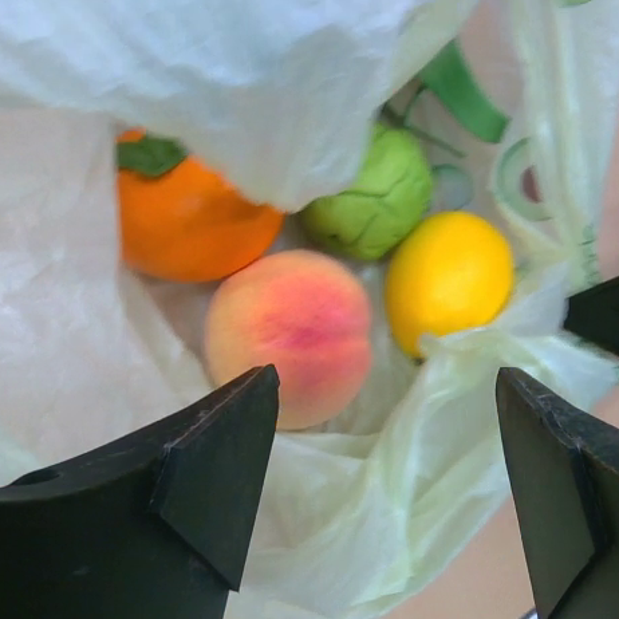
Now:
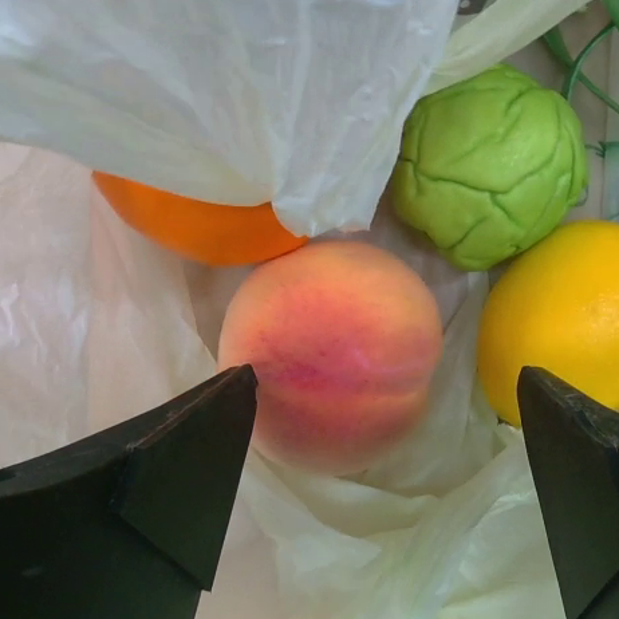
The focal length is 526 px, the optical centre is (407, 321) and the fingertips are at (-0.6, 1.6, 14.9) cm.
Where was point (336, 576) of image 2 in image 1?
[331, 489]
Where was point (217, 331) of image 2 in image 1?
[198, 335]
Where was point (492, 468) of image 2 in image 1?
[421, 375]
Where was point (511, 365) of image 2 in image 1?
[416, 314]
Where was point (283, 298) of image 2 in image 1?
[273, 287]
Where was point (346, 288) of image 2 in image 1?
[317, 271]
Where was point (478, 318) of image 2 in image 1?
[382, 293]
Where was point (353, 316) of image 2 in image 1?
[327, 289]
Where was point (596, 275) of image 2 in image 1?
[456, 242]
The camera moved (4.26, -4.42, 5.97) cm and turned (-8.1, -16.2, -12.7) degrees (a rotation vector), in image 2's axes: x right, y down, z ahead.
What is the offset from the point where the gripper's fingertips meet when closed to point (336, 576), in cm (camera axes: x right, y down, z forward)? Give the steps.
Same point in image 1: (331, 489)
Lens distortion: small
Corrected for the turn = (331, 489) rotated by (8.1, 16.2, 12.7) degrees = (454, 406)
Parallax in y = 406 - 576 = -170 px
Pixels from centre = 406 - 321 = 85 px
Depth = (focal length × move down - pixels from centre × move ahead) / parallax = (526 × (-4.42) - 85 × 5.97) / (-170) = (-2324.92 - 507.45) / (-170) = -2832.37 / (-170) = 16.7 cm
Right of the camera = (x - centre x) × depth / focal length = (336 - 407) × 16.7 / 526 = -2.3 cm
Down from the camera = (y - centre y) × depth / focal length = (576 - 321) × 16.7 / 526 = 8.1 cm
Offset = (right, down, depth) - fingertips = (-2.3, 8.1, 16.7) - (-0.6, 1.6, 14.9) = (-1.7, 6.5, 1.8) cm
Would closing now pinch that exact spot? no
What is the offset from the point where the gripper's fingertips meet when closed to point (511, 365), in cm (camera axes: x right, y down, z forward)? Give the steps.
Same point in image 1: (416, 314)
Lens distortion: small
Corrected for the turn = (416, 314) rotated by (8.1, 16.2, 12.7) degrees = (580, 256)
Parallax in y = 256 - 365 = -109 px
Pixels from centre = 256 - 321 = -65 px
Depth = (focal length × move down - pixels from centre × move ahead) / parallax = (526 × (-4.42) - (-65) × 5.97) / (-109) = (-2324.92 - (-388.05)) / (-109) = -1936.87 / (-109) = 17.8 cm
Right of the camera = (x - centre x) × depth / focal length = (511 - 407) × 17.8 / 526 = 3.5 cm
Down from the camera = (y - centre y) × depth / focal length = (365 - 321) × 17.8 / 526 = 1.5 cm
Offset = (right, down, depth) - fingertips = (3.5, 1.5, 17.8) - (-0.6, 1.6, 14.9) = (4.1, -0.1, 2.9) cm
Would closing now pinch that exact spot? no
